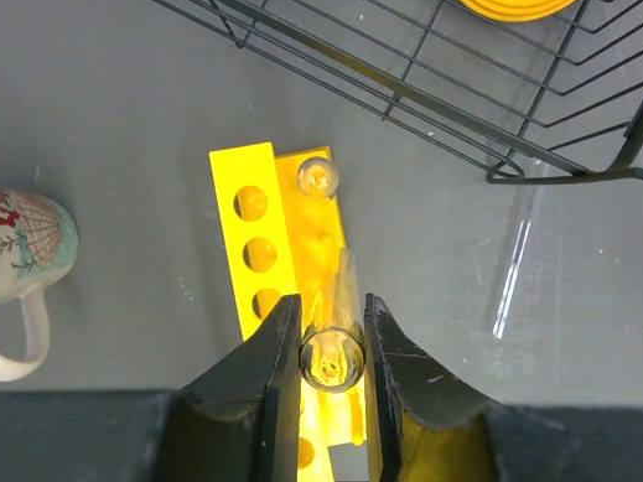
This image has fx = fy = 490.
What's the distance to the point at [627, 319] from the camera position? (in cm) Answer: About 39 centimeters.
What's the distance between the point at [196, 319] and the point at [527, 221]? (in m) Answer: About 0.28 meters.
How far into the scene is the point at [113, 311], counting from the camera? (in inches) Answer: About 15 inches.
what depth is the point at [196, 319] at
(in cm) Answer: About 39 centimeters.
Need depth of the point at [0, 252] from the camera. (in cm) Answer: About 28 centimeters.
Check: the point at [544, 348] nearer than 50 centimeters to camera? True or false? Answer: True.
